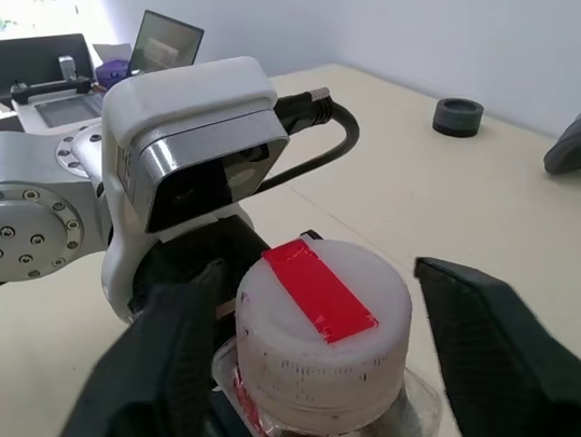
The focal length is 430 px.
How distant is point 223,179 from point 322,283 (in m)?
0.04

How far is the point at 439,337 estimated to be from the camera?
90 mm

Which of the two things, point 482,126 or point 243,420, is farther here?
point 482,126

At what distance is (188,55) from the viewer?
909 millimetres

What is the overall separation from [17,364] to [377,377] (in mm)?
281

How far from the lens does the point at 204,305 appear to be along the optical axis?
0.271 ft

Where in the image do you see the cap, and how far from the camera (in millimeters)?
[322,330], 85 millimeters

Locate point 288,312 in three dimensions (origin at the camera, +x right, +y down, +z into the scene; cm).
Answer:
(0.0, 2.0, 8.9)

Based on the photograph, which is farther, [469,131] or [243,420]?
[469,131]

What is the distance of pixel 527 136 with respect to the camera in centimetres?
60.7

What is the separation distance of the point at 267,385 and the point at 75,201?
13.5cm

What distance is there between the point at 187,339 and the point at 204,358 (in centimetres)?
1.4

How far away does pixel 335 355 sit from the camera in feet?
0.26

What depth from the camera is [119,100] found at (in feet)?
0.34

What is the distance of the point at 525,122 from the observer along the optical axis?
0.63 meters

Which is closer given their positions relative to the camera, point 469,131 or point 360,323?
point 360,323

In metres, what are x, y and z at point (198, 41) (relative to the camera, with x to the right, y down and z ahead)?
(-0.191, -0.368, 0.887)

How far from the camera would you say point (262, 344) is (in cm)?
8.4
